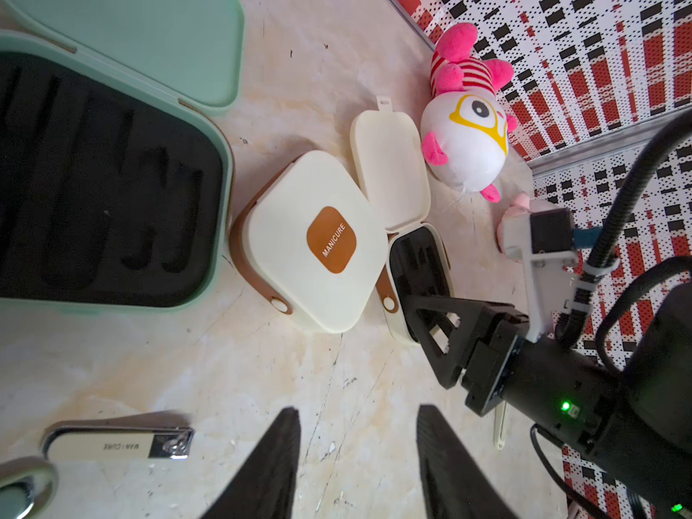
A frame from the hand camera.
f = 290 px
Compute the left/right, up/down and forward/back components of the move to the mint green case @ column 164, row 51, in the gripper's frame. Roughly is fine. left 0.11m; up 0.11m; forward 0.13m
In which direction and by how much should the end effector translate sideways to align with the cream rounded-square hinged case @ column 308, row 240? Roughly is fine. left 0.03m
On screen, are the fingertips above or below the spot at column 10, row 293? below
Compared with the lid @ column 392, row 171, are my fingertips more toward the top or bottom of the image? bottom
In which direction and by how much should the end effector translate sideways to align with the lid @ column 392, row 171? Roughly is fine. right 0.04m
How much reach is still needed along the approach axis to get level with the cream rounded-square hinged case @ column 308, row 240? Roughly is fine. 0.11m
